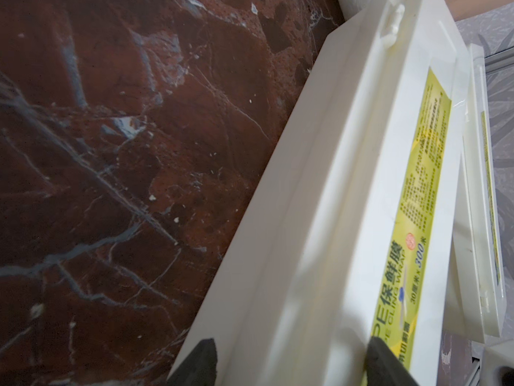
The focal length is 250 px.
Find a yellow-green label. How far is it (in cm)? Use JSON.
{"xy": [486, 144], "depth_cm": 27.6}
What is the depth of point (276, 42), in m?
0.179
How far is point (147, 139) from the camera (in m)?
0.121
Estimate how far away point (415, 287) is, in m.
0.119
